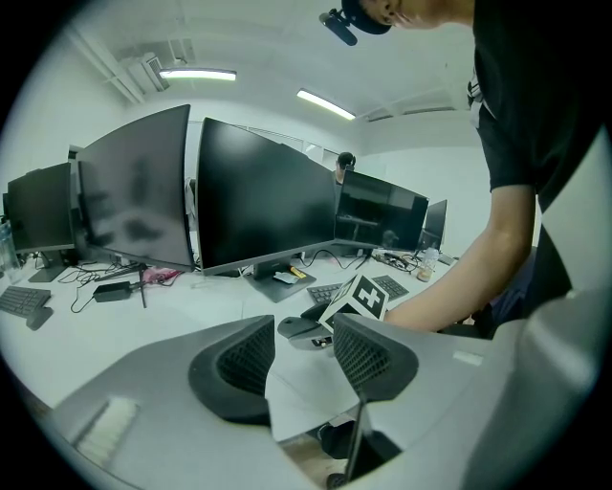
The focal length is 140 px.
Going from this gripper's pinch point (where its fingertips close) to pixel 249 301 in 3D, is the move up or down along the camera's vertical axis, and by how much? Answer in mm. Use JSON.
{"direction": "down", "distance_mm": 114}

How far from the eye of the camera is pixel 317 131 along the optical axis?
109.30 inches

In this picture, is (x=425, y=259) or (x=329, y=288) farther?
(x=425, y=259)

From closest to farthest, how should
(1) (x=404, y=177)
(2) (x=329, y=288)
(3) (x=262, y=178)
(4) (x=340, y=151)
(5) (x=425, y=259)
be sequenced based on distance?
(3) (x=262, y=178), (2) (x=329, y=288), (5) (x=425, y=259), (1) (x=404, y=177), (4) (x=340, y=151)

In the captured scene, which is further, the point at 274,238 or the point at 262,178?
the point at 274,238

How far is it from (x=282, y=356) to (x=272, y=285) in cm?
24.6

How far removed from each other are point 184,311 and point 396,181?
361.4 cm

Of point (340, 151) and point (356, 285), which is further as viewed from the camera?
point (340, 151)

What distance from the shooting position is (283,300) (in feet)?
1.34

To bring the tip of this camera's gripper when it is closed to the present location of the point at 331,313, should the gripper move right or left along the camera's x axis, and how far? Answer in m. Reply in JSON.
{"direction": "right", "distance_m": 0.028}

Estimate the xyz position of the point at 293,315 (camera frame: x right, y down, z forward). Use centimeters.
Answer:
(-3.4, 19.1, 35.7)

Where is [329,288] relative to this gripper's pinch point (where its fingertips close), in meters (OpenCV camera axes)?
(0.070, 0.097, 0.354)

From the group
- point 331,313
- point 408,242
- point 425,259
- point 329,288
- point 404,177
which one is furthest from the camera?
point 404,177

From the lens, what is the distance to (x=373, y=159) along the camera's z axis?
10.183 feet

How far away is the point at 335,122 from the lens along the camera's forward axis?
2841mm

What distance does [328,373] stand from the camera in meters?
0.21

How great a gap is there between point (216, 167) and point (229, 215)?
0.10 meters

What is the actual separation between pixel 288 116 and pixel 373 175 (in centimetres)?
235.4

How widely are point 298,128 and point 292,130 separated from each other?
16.7 cm

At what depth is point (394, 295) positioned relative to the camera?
48.0cm

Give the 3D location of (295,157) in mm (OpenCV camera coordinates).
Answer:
(-31, -266, 407)

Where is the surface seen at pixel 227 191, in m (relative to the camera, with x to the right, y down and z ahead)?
(-0.163, -0.107, 0.268)

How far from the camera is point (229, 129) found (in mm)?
239

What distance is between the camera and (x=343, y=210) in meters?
0.66

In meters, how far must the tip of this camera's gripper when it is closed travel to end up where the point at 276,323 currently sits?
0.27

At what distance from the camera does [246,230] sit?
1.038 ft

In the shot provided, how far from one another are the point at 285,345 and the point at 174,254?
1.066 feet
